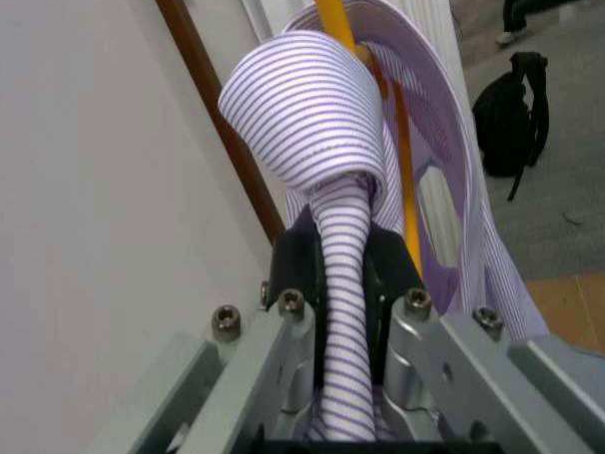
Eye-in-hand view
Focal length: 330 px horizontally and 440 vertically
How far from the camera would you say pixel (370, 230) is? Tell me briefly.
From the lens, pixel (370, 230) is about 124 mm away.
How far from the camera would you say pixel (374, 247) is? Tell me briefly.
From the lens, pixel (374, 247) is about 117 mm away.
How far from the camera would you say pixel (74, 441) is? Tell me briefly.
From the lens, pixel (74, 441) is about 434 mm away.
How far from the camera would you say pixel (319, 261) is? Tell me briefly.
From the lens, pixel (319, 261) is about 112 mm away.
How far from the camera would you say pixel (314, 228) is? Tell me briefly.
From the lens, pixel (314, 228) is about 125 mm away.
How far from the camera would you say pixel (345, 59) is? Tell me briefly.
From the lens, pixel (345, 59) is about 127 mm away.
